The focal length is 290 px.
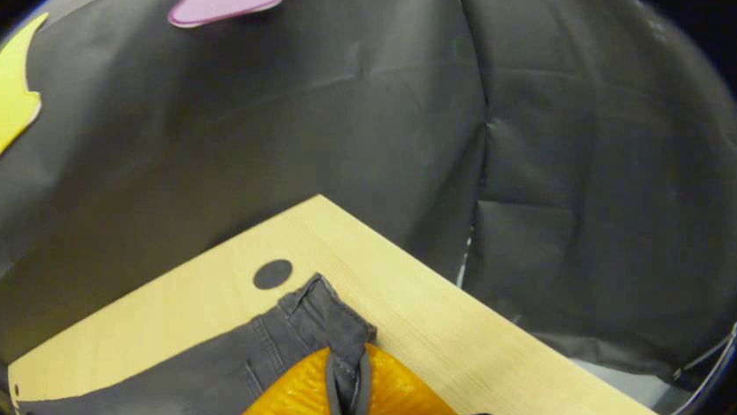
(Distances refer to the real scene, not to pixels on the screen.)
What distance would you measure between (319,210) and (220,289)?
0.213 metres

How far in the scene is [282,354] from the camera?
0.674 feet

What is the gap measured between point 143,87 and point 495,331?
0.509 meters

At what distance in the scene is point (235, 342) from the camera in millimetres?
225

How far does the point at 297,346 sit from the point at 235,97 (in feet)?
1.217

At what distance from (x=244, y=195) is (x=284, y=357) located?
0.995ft

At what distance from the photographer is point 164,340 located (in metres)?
0.242

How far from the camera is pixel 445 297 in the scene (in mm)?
247

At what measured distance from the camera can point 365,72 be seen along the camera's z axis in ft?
1.441

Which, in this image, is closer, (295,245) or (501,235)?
(295,245)

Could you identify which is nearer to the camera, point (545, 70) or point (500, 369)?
point (500, 369)

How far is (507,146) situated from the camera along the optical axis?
574 millimetres

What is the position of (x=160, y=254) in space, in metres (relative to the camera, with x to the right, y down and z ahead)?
(-0.335, 0.078, 0.357)

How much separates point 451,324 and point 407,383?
0.141 metres

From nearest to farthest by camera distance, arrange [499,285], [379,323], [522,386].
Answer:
[522,386]
[379,323]
[499,285]

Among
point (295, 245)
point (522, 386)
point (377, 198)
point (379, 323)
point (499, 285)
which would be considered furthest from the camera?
point (499, 285)

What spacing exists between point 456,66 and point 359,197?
0.373m

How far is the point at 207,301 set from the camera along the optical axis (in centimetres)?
30.1

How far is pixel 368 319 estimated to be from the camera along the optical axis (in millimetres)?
242

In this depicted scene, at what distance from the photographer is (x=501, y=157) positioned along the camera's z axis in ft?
1.956

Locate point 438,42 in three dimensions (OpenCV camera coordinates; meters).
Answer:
(0.145, -0.373, 0.454)

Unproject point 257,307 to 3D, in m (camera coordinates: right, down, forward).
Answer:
(-0.124, 0.127, 0.280)
